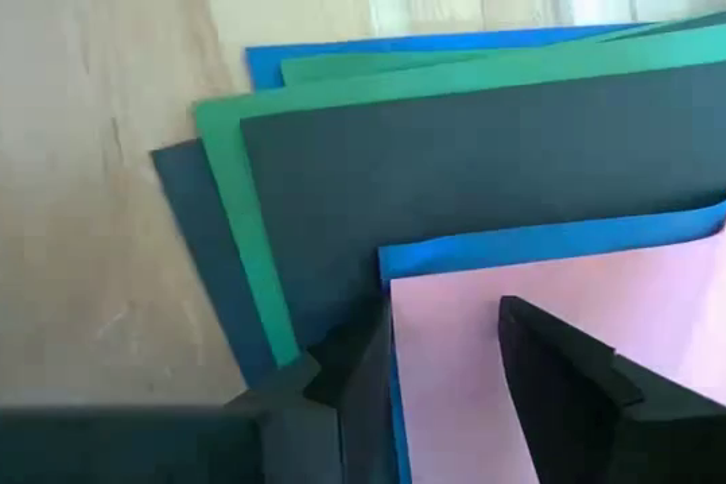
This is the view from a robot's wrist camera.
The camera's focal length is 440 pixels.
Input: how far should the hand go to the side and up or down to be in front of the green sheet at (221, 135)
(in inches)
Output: Move 2.0 inches left and 1.8 inches up to align with the green sheet at (221, 135).
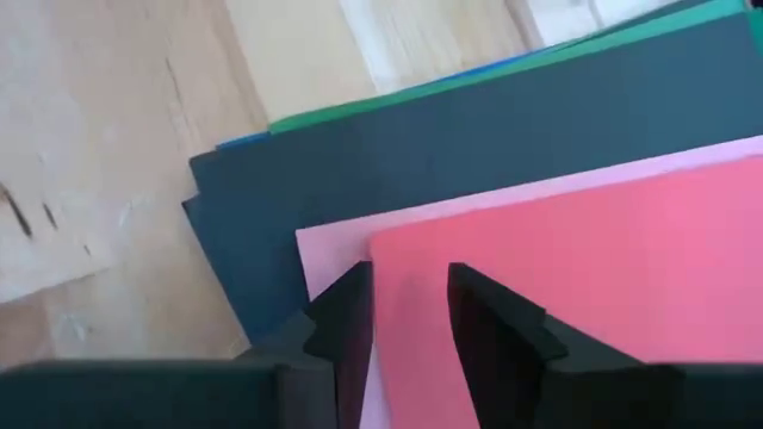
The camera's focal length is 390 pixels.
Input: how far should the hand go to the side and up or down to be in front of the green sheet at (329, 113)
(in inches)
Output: Move 1.1 inches left and 1.7 inches up to align with the green sheet at (329, 113).
